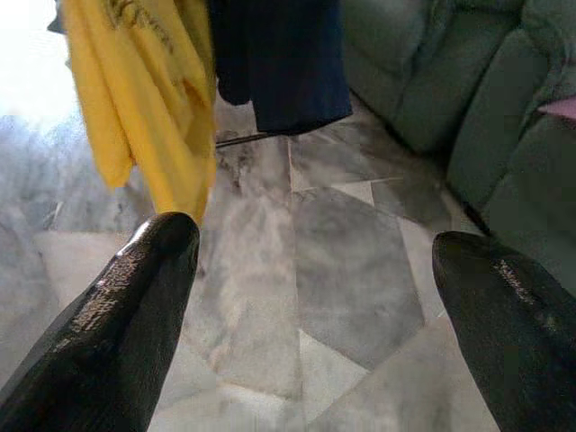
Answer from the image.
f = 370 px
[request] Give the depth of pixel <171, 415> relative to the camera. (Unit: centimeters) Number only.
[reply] 68.4
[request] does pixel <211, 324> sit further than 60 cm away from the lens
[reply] Yes
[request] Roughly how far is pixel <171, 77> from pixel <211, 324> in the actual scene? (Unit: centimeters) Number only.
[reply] 54.8
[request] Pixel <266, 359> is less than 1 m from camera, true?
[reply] Yes
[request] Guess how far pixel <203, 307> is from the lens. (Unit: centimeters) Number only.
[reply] 82.9
